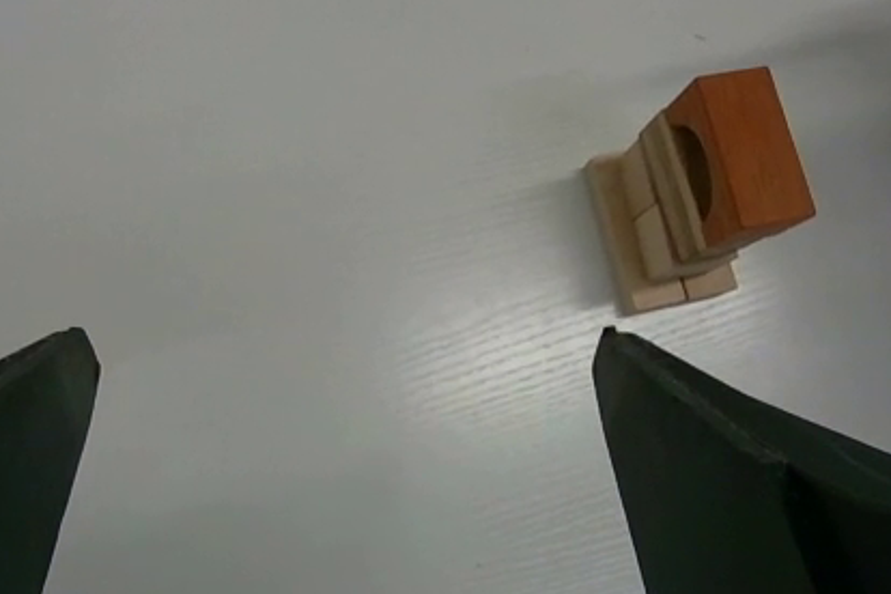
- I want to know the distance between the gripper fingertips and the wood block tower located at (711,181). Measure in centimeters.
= 22.0
